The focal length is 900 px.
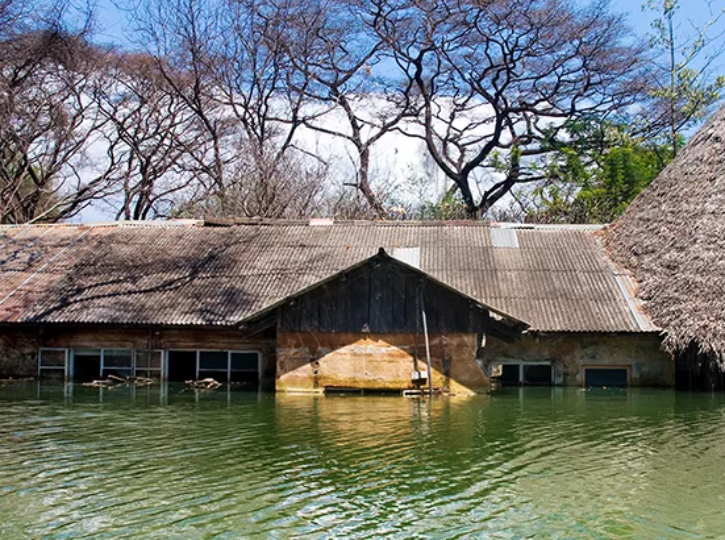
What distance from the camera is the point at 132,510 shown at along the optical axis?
9757 millimetres

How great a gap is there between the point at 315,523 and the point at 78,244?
20513 mm

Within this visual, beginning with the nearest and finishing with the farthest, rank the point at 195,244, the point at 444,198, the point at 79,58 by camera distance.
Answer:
the point at 195,244, the point at 79,58, the point at 444,198

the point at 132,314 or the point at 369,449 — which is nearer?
the point at 369,449

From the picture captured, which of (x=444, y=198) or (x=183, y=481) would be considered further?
(x=444, y=198)

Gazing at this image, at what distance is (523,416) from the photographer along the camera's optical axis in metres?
16.7

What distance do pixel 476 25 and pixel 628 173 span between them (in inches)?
315

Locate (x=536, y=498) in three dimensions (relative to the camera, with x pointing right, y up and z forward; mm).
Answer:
(2021, -2654, 10391)

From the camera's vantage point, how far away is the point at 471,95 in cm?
3506

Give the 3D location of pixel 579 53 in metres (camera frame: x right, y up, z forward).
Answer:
(8.11, 8.08, 33.32)

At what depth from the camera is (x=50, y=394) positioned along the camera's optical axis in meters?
20.6

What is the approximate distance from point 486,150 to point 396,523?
2736cm

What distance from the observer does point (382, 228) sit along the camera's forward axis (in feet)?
91.1

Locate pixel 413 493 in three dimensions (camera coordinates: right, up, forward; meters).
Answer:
(0.61, -2.65, 10.64)

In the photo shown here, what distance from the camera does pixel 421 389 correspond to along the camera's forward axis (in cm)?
2053

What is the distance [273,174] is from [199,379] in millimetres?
15792

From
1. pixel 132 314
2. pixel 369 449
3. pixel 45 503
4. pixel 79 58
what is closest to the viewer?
pixel 45 503

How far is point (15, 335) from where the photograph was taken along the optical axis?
23.8m

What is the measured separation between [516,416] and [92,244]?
16.0 m

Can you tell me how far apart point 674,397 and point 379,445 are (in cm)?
897

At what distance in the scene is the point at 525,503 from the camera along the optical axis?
10.2 meters

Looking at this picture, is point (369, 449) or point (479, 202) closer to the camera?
point (369, 449)

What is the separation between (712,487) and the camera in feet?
35.3
